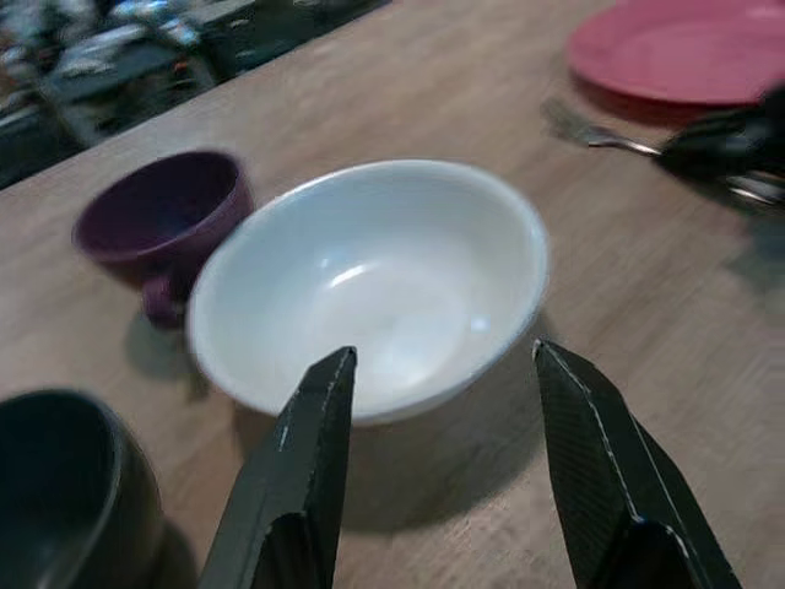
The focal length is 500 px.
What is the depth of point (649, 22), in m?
0.428
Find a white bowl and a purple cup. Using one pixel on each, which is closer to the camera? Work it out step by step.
White bowl: at (410, 263), depth ≈ 26.9 cm
Purple cup: at (151, 230), depth ≈ 30.5 cm
Comparison: 26.9 < 30.5
Answer: white bowl
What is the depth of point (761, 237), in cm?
24.8
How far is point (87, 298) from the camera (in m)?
0.329
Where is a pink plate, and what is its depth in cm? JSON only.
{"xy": [626, 39], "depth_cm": 42.0}
